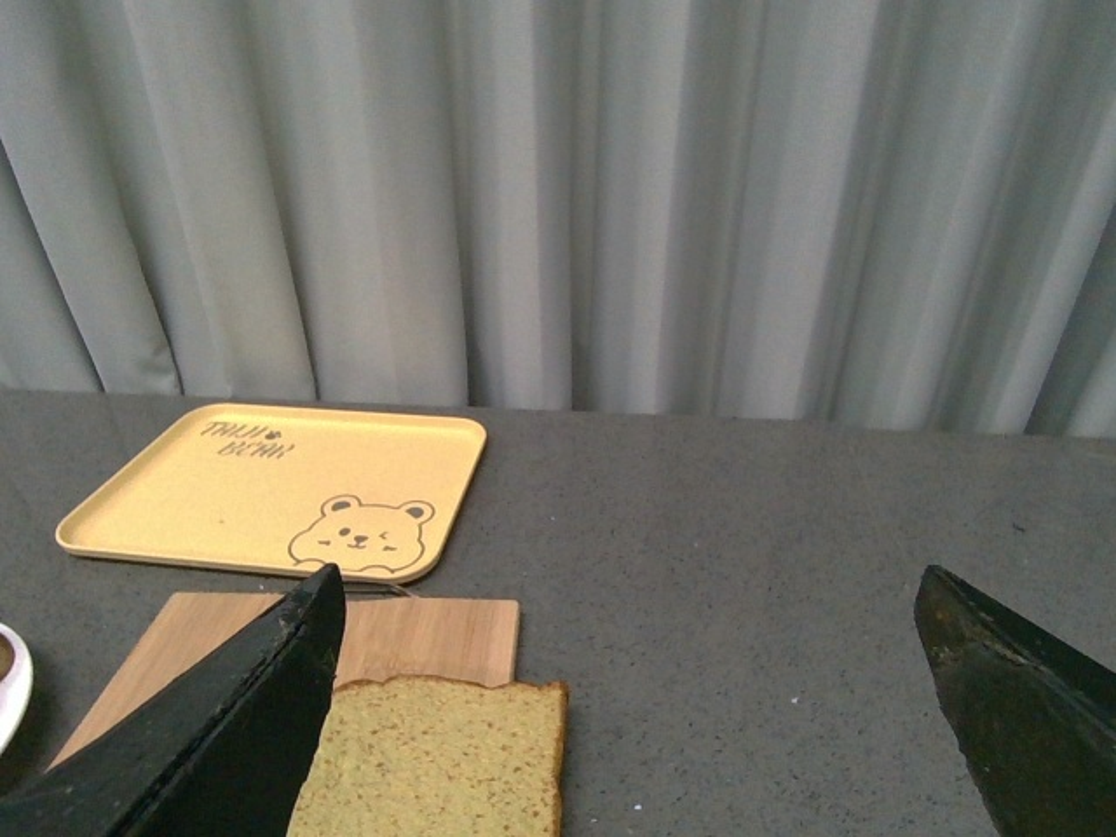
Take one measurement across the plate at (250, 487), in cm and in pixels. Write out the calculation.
Physical span ≈ 30.5 cm
Edges: (108, 480), (460, 502)
Span in the image = √((460 - 108)² + (502 - 480)²) = 353 px
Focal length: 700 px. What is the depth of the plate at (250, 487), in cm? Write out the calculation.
Distance = focal length · physical span / span in the image = 700 · 30.5 / 353 = 60.5 cm
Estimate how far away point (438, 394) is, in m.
0.728
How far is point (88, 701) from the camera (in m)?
0.411
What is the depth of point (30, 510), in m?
0.579
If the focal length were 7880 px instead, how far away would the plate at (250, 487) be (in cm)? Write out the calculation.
Distance = focal length · physical span / span in the image = 7880 · 30.5 / 353 = 680.8 cm
